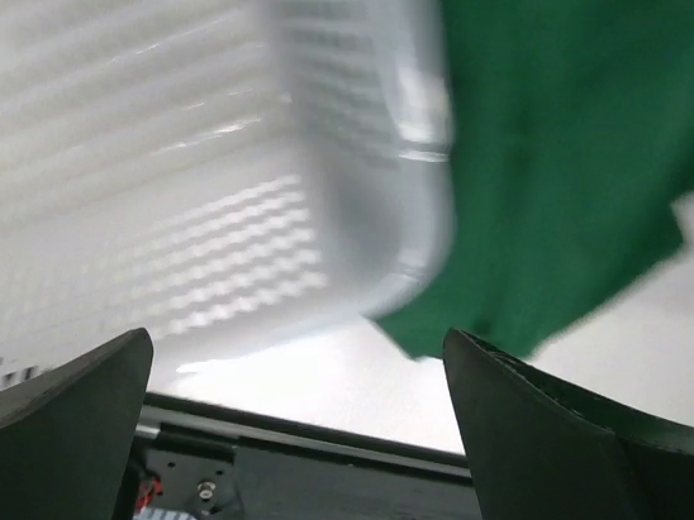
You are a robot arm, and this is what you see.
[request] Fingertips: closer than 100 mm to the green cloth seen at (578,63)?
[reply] no
